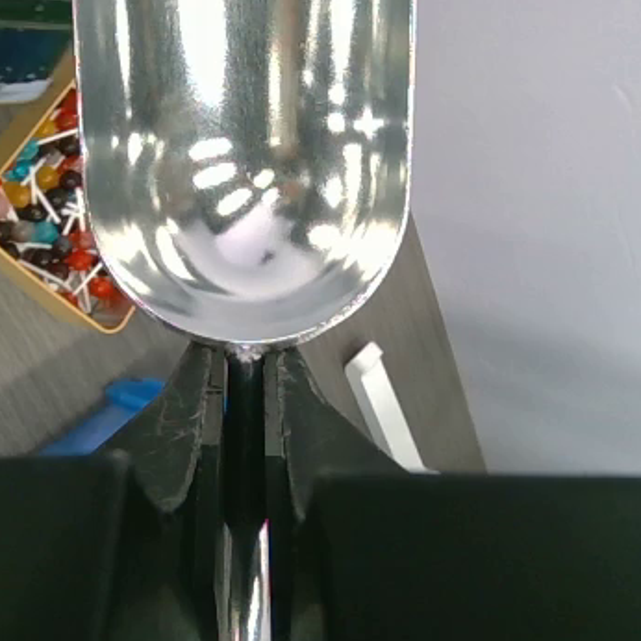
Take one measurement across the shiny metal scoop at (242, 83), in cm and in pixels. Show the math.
True size ≈ 5.6 cm
Opposite edges: (80, 83), (412, 83)
Size in pixels = 412 - 80 = 332 px
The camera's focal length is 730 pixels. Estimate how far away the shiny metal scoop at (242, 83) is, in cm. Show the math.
Depth = focal length * true size / size in pixels = 730 * 5.6 / 332 = 12.3 cm
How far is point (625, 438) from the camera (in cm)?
66.1
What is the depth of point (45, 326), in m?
0.451
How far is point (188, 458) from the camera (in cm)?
8.2
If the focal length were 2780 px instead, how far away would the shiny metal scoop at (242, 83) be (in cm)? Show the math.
Depth = focal length * true size / size in pixels = 2780 * 5.6 / 332 = 46.9 cm
